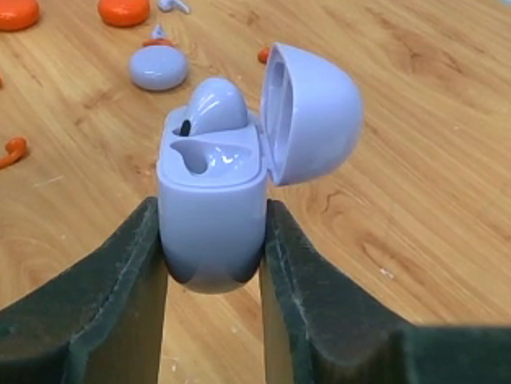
Input: how wide is the earbud near (217, 108), more than 30 millimeters?
Output: nope
Input: Is the charging case near (303, 132) nearer to the camera than the earbud near (217, 108), or the other way round? Answer in a sentence.
Output: It's the charging case.
